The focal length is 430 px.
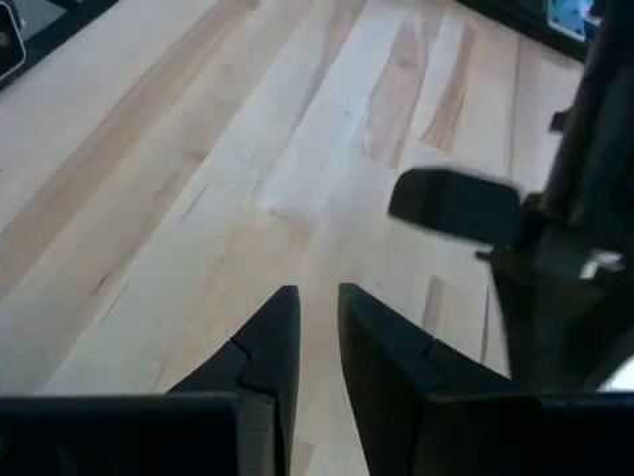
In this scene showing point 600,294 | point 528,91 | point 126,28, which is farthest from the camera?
point 528,91

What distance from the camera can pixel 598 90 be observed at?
186 millimetres

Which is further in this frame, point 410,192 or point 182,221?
point 182,221

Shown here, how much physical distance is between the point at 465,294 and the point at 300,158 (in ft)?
0.505

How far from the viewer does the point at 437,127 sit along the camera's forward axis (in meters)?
0.399

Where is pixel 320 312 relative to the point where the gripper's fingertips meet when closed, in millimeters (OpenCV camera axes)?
(-1, 28, 154)

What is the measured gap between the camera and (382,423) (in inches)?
2.93

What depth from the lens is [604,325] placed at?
20.5cm

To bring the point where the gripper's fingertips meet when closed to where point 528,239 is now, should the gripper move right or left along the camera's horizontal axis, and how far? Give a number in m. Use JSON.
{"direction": "right", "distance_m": 0.090}

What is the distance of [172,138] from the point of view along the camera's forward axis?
0.974 feet

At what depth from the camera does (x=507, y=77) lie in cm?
48.6

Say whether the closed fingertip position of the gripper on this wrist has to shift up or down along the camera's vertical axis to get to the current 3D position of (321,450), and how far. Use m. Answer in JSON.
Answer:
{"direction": "down", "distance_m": 0.092}

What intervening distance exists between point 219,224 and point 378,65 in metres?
0.249

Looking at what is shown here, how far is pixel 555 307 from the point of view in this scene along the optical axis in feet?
0.656

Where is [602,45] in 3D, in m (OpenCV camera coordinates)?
(0.119, -0.080, 0.187)

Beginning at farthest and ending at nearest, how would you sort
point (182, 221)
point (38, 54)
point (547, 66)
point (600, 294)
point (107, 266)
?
1. point (547, 66)
2. point (38, 54)
3. point (182, 221)
4. point (107, 266)
5. point (600, 294)

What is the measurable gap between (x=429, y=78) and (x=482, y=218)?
11.91 inches

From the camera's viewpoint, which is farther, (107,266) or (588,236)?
(107,266)

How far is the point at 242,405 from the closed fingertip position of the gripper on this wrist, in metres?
0.074

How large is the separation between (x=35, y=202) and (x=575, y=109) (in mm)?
285

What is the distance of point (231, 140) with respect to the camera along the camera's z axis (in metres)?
0.313

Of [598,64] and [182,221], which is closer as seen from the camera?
[598,64]

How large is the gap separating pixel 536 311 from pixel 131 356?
197 mm

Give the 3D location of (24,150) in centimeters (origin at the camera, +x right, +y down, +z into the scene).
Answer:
(-18.3, -5.5, 25.4)

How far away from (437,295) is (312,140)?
14.9 centimetres

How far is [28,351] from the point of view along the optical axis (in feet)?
0.657

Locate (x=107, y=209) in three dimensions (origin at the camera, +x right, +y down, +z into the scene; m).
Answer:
(-0.128, -0.017, 0.252)
